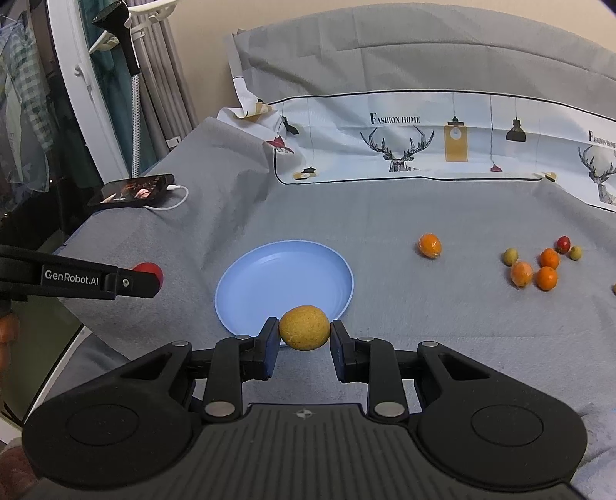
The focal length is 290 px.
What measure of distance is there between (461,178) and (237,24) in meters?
0.883

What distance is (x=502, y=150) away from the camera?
57.6 cm

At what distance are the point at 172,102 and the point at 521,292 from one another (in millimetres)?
1167

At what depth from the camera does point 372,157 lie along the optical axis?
71.3 centimetres

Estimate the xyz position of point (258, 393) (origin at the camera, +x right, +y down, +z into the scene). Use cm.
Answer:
(-5.8, 16.4, 31.9)

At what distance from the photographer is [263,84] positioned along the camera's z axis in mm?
689

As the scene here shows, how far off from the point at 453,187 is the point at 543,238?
0.229 meters

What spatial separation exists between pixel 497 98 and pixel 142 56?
3.266 feet

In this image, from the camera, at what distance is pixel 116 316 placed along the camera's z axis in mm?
306

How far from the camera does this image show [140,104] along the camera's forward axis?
0.711 metres

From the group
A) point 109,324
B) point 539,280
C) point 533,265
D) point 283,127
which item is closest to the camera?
point 109,324

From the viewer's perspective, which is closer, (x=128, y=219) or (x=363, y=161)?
(x=128, y=219)

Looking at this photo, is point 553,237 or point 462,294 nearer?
point 462,294

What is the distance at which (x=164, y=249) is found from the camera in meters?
0.393

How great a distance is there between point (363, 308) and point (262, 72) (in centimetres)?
67.8

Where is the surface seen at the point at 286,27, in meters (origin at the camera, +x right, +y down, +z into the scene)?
(-0.055, -0.631, 0.602)

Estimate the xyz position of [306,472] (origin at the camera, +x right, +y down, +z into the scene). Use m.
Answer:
(0.000, 0.037, 0.040)

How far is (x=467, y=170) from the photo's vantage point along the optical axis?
59.9 centimetres

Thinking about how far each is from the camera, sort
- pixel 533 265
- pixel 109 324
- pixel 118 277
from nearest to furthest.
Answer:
pixel 118 277 → pixel 109 324 → pixel 533 265

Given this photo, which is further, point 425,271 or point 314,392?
point 425,271

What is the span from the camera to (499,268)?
15.39 inches

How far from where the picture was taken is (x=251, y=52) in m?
0.656

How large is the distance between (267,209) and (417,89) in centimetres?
47.2
